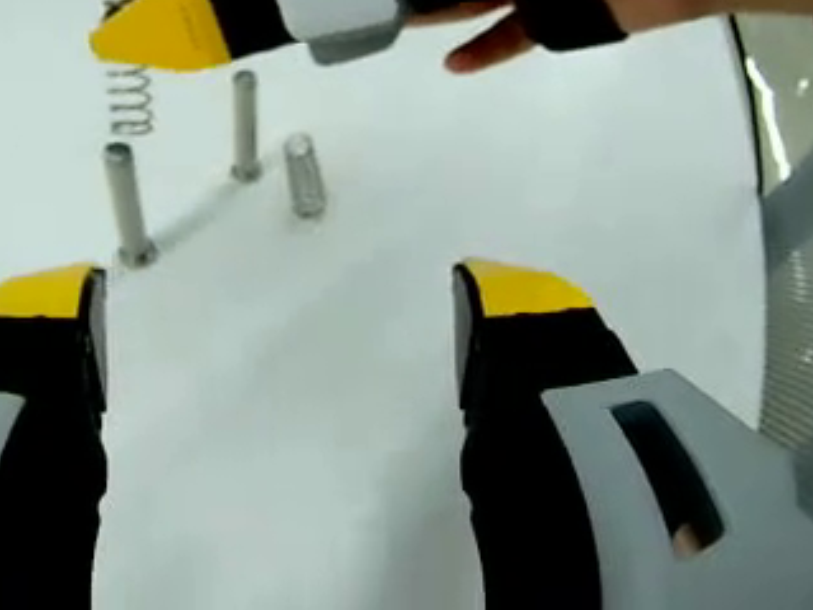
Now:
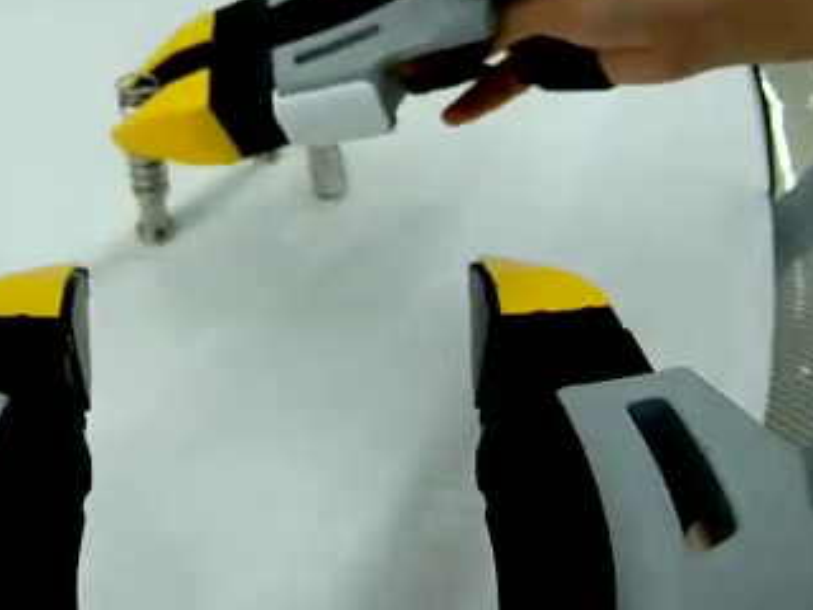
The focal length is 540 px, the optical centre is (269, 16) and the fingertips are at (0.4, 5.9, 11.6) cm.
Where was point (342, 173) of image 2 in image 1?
[321, 190]
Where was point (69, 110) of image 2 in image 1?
[51, 134]
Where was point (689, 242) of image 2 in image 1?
[677, 246]
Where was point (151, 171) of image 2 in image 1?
[131, 197]
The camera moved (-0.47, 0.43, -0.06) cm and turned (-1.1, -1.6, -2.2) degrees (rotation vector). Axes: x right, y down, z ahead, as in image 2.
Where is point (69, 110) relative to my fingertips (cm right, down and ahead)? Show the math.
In image 1: (51, 134)
Lens distortion: too large to triangulate
Depth by eye ≈ 29.9 cm
Right of the camera ≈ -11.7 cm
Down from the camera ≈ 5.5 cm
Offset = (right, down, depth) − fingertips = (-11.7, 5.5, 29.9) − (0.4, 5.9, 11.6) = (-12.1, -0.4, 18.3) cm
Between the fingers? no
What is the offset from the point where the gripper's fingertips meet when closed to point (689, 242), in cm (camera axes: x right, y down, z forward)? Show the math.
In image 1: (677, 246)
Lens distortion: too large to triangulate
Depth by eye ≈ 19.3 cm
Right of the camera ≈ 21.3 cm
Down from the camera ≈ 11.5 cm
Offset = (right, down, depth) − fingertips = (21.3, 11.5, 19.3) − (0.4, 5.9, 11.6) = (20.9, 5.6, 7.7) cm
Between the fingers? no
